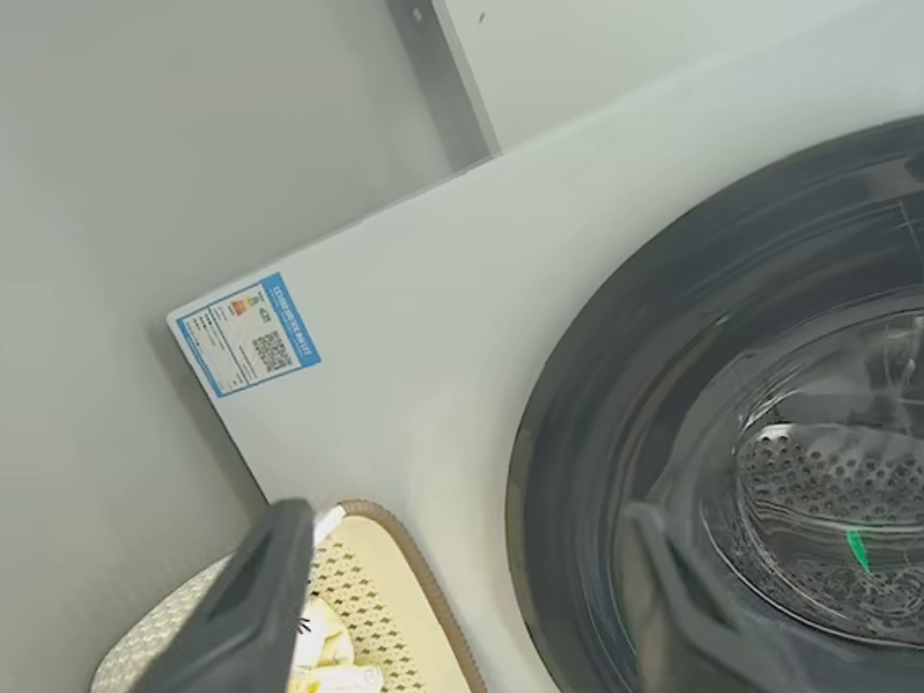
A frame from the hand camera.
Question: Determine whether the blue-white label sticker at (246, 334) is down or up from the basket at (383, 589) in the image.
Answer: up

Question: Would the blue-white label sticker at (246, 334) turn out narrow enough for fingers spreading to 4.5 inches? Yes or no?
Answer: yes

